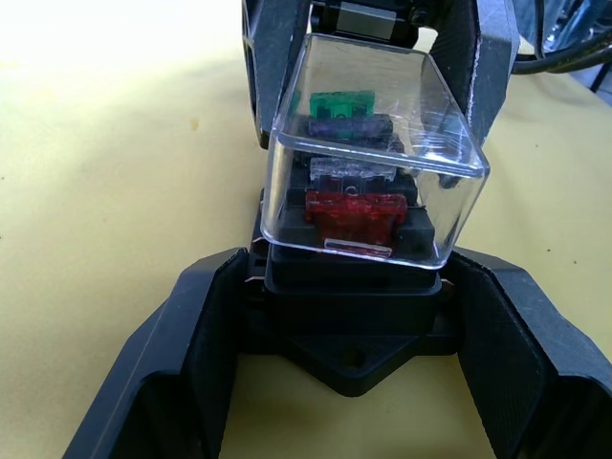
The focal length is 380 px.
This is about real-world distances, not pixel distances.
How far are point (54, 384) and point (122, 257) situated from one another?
1.45 inches

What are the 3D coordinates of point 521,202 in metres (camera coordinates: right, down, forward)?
(0.079, -0.009, 0.139)

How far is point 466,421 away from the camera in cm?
8.3

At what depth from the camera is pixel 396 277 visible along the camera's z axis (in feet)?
0.251

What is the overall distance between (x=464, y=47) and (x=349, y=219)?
48 mm

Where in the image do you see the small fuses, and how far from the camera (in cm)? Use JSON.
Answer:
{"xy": [353, 213], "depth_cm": 7.0}

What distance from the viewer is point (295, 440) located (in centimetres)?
7.7

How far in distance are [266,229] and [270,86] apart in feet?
0.095

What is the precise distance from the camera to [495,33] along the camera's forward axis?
79 mm

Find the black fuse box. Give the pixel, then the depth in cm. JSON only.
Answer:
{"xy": [349, 306], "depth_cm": 7.7}

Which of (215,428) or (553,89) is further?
(553,89)

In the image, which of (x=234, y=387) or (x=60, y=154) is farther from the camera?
(x=60, y=154)

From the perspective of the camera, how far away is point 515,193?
0.467ft

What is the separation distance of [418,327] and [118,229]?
3.58 inches

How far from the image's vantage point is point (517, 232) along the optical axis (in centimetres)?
12.6

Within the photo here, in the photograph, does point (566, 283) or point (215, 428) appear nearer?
point (215, 428)

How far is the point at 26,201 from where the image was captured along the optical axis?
122mm

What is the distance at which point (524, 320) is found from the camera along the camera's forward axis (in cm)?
6.2

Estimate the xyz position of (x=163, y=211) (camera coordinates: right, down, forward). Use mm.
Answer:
(-46, -5, 122)
